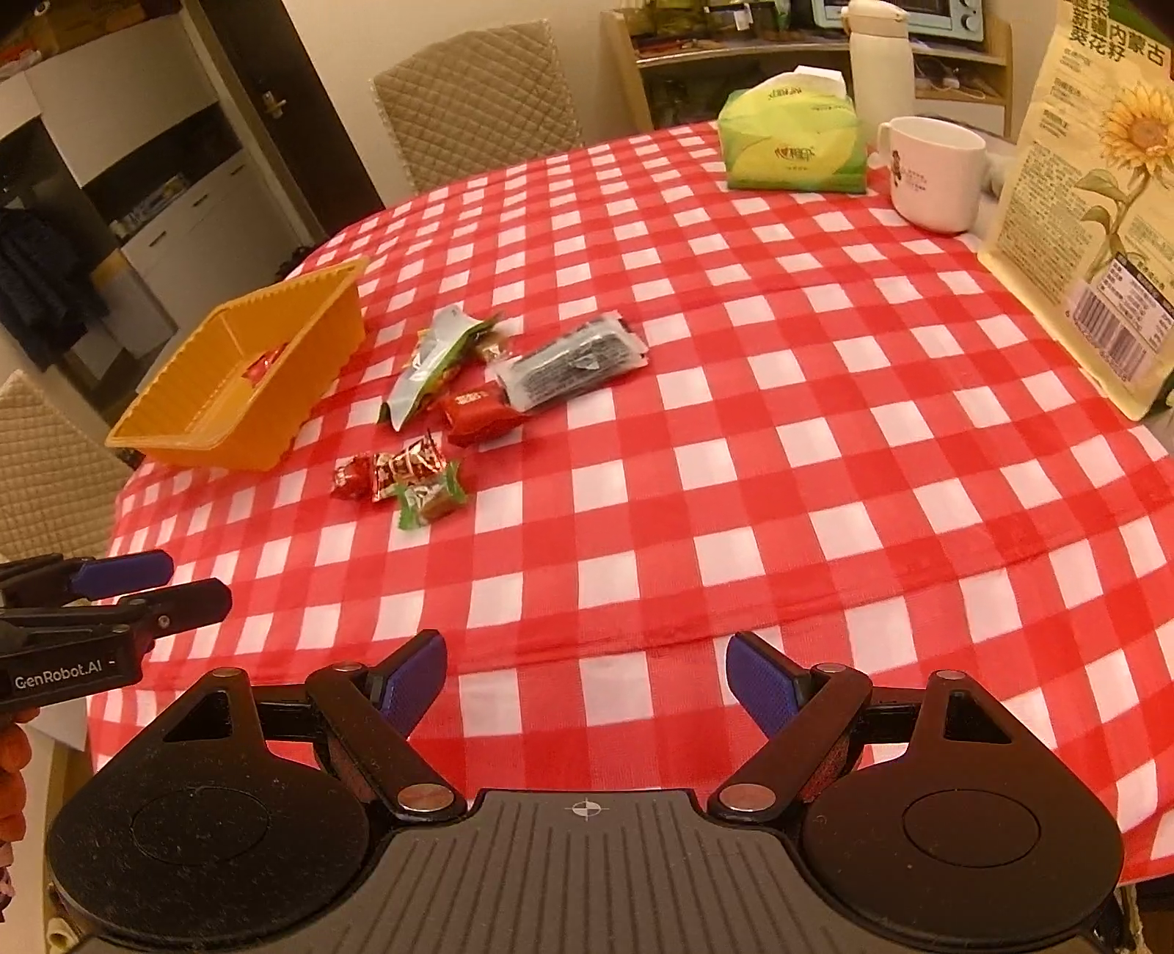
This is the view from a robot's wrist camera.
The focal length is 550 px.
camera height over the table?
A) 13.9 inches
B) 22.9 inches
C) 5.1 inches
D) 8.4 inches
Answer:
D)
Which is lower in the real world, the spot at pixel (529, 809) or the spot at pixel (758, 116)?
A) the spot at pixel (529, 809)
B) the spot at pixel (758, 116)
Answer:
B)
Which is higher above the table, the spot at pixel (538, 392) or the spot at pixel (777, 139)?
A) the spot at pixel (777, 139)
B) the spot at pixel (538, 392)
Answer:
A)
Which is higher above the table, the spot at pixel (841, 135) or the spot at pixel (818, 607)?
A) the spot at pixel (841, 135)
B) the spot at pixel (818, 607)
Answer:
A)
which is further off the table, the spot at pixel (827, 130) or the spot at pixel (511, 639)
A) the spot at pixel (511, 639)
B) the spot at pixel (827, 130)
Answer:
B)
